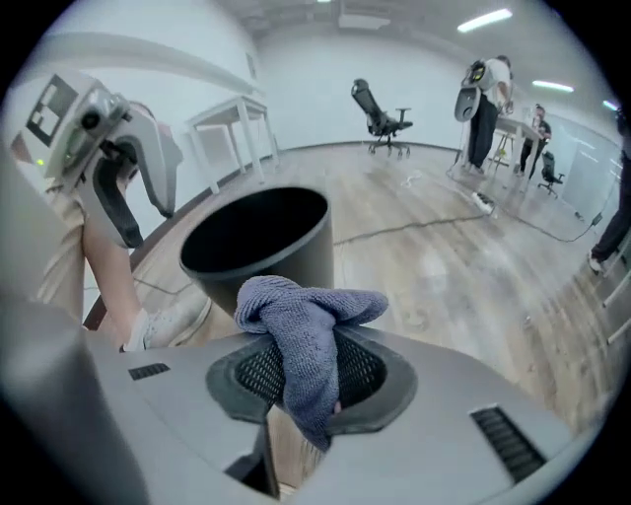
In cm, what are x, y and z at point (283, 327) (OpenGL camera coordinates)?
(-1.7, -4.3, -7.7)

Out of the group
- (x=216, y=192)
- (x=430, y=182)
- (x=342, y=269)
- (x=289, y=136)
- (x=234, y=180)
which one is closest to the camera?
(x=342, y=269)

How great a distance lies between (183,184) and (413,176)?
199.8 centimetres

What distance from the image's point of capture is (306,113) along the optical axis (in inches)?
104.99

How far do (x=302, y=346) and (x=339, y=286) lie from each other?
1.053ft

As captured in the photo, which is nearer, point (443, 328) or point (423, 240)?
point (443, 328)

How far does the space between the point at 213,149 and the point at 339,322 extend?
2.109 m

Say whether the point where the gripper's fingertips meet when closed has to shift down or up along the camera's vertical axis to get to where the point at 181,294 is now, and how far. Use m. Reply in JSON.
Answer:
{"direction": "down", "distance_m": 0.108}

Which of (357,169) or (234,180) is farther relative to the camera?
(234,180)

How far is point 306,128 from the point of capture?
289.4cm

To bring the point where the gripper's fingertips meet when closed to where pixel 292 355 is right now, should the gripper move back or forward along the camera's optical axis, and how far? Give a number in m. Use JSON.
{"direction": "back", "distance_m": 0.034}

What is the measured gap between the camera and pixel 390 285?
36.0 centimetres

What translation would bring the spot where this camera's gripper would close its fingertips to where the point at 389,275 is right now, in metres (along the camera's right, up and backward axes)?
(0.219, -0.017, -0.276)

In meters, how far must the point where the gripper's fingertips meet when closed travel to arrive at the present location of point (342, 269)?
0.330

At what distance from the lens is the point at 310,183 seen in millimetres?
1063

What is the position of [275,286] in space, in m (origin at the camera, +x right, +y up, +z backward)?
(-0.024, -0.023, -0.091)

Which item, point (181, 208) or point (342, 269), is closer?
point (342, 269)

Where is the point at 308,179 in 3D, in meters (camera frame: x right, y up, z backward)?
(-0.045, 0.597, -1.171)

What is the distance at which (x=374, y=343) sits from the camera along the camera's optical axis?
0.222 ft

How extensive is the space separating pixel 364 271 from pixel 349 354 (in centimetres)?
35.2

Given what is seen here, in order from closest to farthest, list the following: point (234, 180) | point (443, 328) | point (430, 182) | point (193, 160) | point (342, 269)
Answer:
point (443, 328), point (342, 269), point (430, 182), point (193, 160), point (234, 180)

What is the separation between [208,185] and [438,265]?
194.1 cm

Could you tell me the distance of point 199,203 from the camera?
48.61 inches

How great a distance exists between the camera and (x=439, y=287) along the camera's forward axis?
0.326 meters

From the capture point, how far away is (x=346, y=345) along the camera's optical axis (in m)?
0.080

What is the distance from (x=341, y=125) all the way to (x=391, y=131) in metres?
1.778

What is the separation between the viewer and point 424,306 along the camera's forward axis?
0.985 feet
